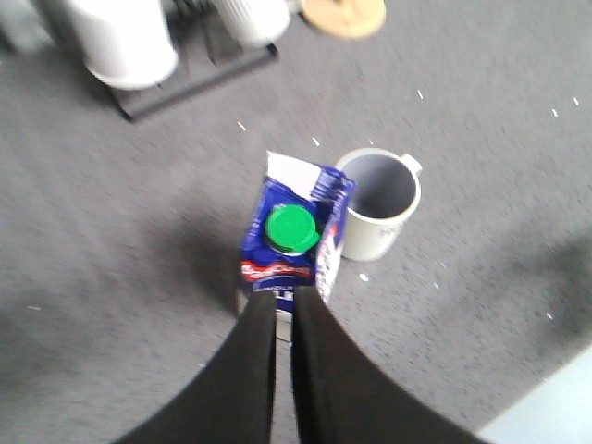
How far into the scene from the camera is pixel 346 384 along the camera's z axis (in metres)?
0.072

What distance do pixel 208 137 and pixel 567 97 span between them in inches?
19.51

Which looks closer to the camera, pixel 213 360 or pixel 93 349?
pixel 213 360

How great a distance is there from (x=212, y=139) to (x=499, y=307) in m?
0.381

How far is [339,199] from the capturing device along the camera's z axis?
0.991ft

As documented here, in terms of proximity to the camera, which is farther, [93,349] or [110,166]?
[110,166]

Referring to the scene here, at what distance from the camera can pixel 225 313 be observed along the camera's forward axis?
46.0cm

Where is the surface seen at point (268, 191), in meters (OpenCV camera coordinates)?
(-0.019, -0.007, 0.304)

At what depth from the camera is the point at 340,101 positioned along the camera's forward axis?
0.618 meters

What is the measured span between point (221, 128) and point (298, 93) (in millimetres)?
118

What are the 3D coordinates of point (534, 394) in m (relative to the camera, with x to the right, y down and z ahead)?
(0.227, 0.185, 0.438)

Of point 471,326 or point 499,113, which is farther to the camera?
point 499,113

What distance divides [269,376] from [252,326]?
0.014 m

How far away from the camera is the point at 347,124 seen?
59.9cm

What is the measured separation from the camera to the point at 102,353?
433 millimetres

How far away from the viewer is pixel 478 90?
0.638m

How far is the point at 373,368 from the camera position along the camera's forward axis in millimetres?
77

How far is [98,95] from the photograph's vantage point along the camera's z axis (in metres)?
0.589

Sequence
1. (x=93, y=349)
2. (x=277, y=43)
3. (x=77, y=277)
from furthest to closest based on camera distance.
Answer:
(x=277, y=43), (x=77, y=277), (x=93, y=349)

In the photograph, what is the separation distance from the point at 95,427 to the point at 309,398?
0.406 meters

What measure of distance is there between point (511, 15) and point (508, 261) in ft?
1.411

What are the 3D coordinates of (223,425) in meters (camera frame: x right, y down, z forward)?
(-0.010, 0.030, 0.062)

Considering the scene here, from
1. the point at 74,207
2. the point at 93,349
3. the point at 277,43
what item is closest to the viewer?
the point at 93,349
